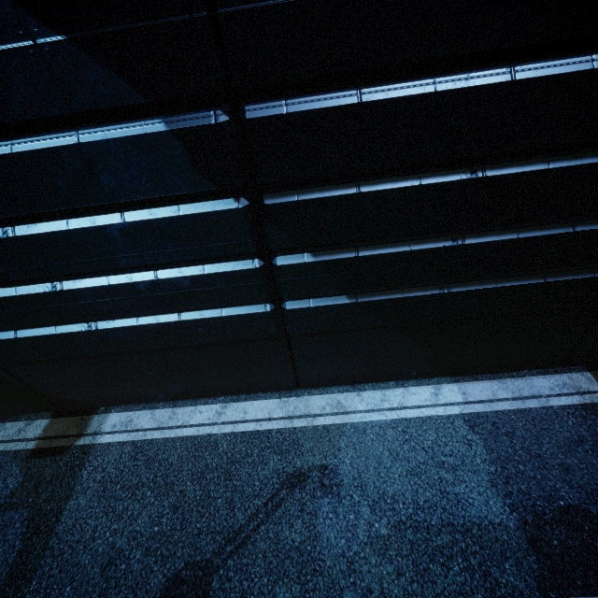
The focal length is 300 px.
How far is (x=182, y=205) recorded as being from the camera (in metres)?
3.79

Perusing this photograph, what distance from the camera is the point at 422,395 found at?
6.79m

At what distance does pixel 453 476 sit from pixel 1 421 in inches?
419

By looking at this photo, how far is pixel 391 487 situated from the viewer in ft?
18.3

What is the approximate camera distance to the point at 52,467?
6594 mm

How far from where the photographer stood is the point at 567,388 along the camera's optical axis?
6.52 meters

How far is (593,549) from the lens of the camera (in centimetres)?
466

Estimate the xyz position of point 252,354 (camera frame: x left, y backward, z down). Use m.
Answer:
(0.96, -6.19, 1.15)

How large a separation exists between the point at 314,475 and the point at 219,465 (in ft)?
6.54

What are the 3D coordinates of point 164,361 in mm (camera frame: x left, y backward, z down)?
(2804, -6254, 1300)

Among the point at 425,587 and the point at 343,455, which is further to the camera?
the point at 343,455

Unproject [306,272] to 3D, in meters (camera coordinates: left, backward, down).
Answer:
(-0.12, -4.49, -0.40)

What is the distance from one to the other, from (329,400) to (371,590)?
321 centimetres

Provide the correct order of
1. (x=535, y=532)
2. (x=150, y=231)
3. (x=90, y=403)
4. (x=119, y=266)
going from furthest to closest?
(x=90, y=403) > (x=535, y=532) > (x=119, y=266) > (x=150, y=231)

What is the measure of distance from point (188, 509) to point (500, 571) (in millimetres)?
5337

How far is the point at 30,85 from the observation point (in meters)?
3.02

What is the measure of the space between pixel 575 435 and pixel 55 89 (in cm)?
963

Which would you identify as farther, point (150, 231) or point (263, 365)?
point (263, 365)

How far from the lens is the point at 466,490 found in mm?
5410

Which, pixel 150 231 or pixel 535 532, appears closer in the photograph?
pixel 150 231

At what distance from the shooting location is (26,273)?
14.3 ft

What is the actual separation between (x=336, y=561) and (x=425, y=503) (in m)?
1.82

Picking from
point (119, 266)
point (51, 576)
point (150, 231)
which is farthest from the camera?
point (51, 576)
